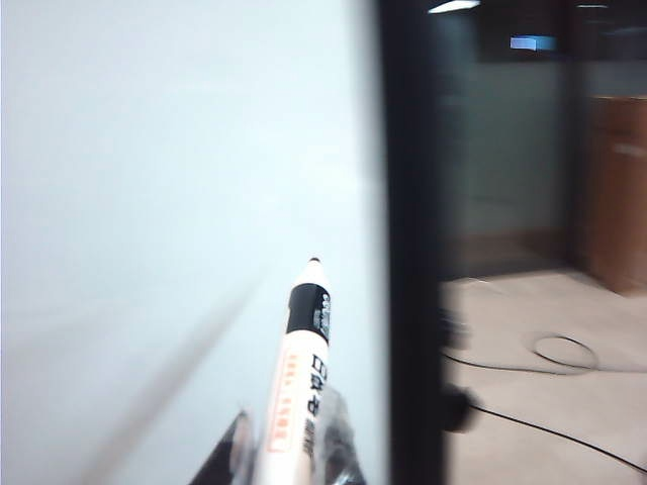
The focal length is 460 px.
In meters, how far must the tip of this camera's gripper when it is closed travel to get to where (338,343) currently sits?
0.157

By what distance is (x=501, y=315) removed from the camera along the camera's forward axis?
2.215 m

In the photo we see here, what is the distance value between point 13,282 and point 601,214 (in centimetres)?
265.6

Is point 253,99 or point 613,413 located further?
point 613,413

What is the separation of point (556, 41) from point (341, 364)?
102.13 inches

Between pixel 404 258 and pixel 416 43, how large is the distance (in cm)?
10.1

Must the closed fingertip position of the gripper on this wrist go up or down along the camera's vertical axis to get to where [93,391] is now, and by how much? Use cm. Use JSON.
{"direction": "down", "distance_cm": 4.0}

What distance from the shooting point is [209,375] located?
0.244m

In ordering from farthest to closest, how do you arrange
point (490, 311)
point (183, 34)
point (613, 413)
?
1. point (490, 311)
2. point (613, 413)
3. point (183, 34)

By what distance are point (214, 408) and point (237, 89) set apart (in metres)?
0.166

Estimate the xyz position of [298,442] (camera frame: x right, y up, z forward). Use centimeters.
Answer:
(-0.6, -3.7, 8.5)

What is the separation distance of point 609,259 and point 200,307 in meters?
2.611

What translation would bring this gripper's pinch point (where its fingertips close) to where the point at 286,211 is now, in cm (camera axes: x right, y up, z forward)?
(-1.2, 5.2, 13.1)

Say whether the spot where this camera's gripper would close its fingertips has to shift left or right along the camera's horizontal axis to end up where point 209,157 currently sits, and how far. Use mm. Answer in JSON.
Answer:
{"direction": "left", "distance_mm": 46}

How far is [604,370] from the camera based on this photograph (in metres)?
1.751

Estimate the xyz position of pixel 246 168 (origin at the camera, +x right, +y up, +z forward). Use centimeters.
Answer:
(-3.9, 3.4, 21.7)

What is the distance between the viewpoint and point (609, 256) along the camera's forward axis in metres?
2.365

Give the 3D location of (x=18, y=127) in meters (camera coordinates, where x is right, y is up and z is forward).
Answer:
(-0.132, 0.048, 0.196)

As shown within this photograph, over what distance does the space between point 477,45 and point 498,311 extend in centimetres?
130.8

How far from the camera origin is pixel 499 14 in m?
2.251

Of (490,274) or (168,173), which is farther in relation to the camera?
(490,274)

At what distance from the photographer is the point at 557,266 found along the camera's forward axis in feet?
8.617

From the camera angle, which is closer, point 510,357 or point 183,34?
point 183,34

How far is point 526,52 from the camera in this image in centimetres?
231.0

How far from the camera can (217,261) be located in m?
0.227

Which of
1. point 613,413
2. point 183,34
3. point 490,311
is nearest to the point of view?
point 183,34

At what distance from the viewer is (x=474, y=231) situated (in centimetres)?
250.1
